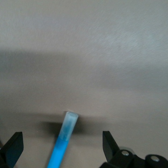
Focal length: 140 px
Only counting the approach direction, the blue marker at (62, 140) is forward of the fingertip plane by 6 mm.
